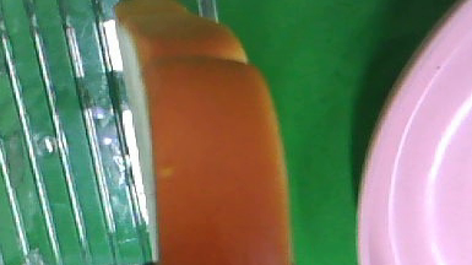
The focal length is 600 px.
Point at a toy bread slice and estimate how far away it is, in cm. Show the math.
Pixel: (222, 249)
Opposite edges: (157, 239), (289, 224)
Apparent span = √((289 − 157)² + (239 − 224)²) = 133 px
Real span ≈ 1.9 cm
Depth = focal length × real span ÷ apparent span = 600 × 1.9 ÷ 133 = 8.6 cm
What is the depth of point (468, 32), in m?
0.19
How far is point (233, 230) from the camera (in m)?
0.08
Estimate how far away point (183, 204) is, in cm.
8.2
